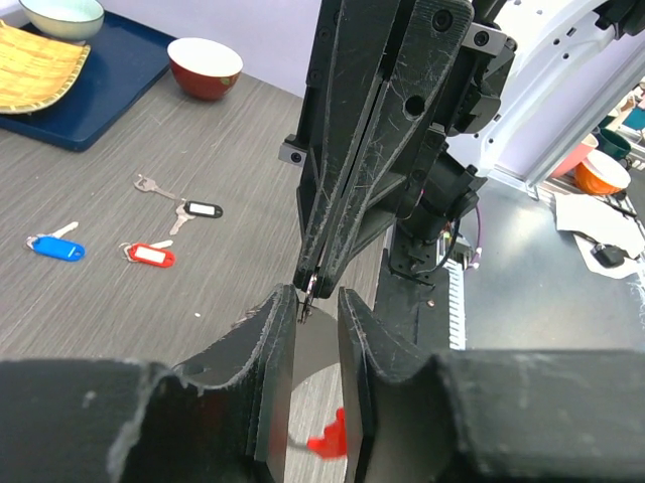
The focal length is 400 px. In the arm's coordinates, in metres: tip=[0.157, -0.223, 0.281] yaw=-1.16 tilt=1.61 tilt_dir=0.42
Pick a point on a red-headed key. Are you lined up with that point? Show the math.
Red-headed key: at (157, 257)
Where the gripper would land if lowered straight down: (314, 291)
Error right in the image ≈ -0.110 m
Error up in the image ≈ 0.201 m
Image right, in the arm's axes = (cos(yaw), sin(yaw)) = (cos(-1.16), sin(-1.16)) = (0.399, -0.917)
Image up, in the arm's axes = (-sin(yaw), cos(yaw)) = (0.917, 0.399)
Move = error right · image right + error up · image up = -0.110 · (0.399, -0.917) + 0.201 · (0.917, 0.399) = (0.140, 0.181) m
New position = tip + move = (0.157, -0.223) + (0.140, 0.181) = (0.297, -0.042) m
Length of the move = √(0.140² + 0.181²) = 0.229 m
Lined up (within 0.02 m)? 0.229 ≥ 0.02, so no
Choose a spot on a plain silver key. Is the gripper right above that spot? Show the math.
Plain silver key: at (146, 185)
Where the gripper would land if lowered straight down: (314, 291)
Error right in the image ≈ -0.152 m
Error up in the image ≈ 0.310 m
Image right, in the arm's axes = (cos(yaw), sin(yaw)) = (cos(-1.16), sin(-1.16)) = (0.399, -0.917)
Image up, in the arm's axes = (-sin(yaw), cos(yaw)) = (0.917, 0.399)
Move = error right · image right + error up · image up = -0.152 · (0.399, -0.917) + 0.310 · (0.917, 0.399) = (0.224, 0.263) m
New position = tip + move = (0.157, -0.223) + (0.224, 0.263) = (0.381, 0.040) m
Length of the move = √(0.224² + 0.263²) = 0.345 m
Lined up (within 0.02 m)? 0.345 ≥ 0.02, so no
